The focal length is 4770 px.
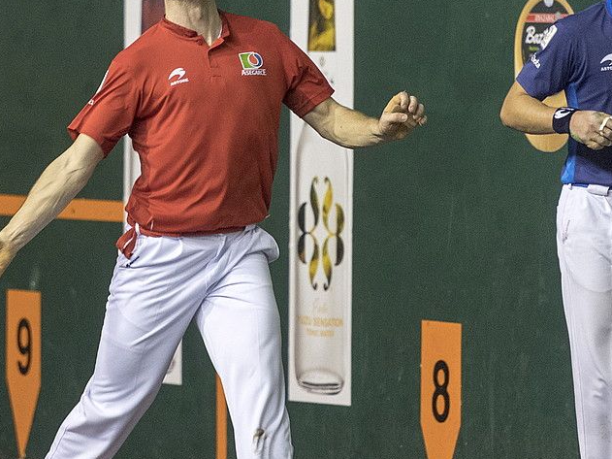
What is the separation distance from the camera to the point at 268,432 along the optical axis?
14538 mm

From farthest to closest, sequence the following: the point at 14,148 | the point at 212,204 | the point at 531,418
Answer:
1. the point at 14,148
2. the point at 531,418
3. the point at 212,204

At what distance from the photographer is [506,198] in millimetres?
18617

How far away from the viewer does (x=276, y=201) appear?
20.1 meters

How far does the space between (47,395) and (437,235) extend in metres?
3.23

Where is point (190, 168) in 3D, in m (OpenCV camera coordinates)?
(-0.36, -0.19, 14.85)

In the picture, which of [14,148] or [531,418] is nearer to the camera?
[531,418]

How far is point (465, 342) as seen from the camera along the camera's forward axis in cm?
1894

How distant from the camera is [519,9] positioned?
18.5 metres

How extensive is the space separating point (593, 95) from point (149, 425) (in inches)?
215

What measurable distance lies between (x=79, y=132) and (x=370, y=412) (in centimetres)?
488

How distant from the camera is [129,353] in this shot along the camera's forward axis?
15.0m

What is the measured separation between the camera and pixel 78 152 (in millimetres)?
14811

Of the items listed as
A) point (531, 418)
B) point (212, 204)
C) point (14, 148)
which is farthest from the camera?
point (14, 148)

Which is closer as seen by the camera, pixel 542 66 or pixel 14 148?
pixel 542 66

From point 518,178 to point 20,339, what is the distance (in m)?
4.09

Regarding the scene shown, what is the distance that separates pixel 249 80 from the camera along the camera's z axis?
14907mm

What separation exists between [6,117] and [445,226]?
11.7ft

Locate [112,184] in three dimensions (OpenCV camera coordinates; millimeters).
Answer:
(-852, -197, 21079)

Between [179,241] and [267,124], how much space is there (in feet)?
1.52

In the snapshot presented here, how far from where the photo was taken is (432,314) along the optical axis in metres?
19.1

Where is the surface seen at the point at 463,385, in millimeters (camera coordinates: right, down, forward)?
(624, 621, 18957)

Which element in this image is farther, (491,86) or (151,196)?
(491,86)
